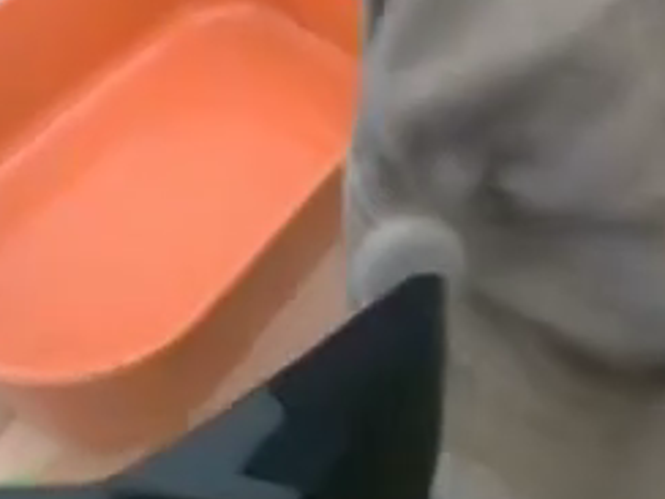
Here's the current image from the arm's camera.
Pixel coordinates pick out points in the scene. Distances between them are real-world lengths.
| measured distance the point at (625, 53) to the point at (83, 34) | 15.8 in |
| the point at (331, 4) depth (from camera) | 19.2 in |
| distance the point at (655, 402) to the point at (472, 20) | 2.6 in |
